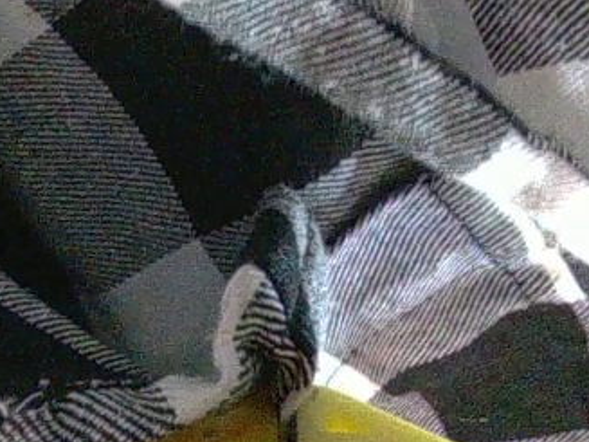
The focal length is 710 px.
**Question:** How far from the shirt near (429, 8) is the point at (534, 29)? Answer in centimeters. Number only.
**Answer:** 1.5

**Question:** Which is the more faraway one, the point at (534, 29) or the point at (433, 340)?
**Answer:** point at (433, 340)

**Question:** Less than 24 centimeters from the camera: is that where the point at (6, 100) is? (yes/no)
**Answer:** Yes

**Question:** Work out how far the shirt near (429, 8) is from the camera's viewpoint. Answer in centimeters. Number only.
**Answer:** 9.7

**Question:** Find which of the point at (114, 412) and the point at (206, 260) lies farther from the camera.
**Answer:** point at (206, 260)

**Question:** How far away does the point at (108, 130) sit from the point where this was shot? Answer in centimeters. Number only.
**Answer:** 11.8

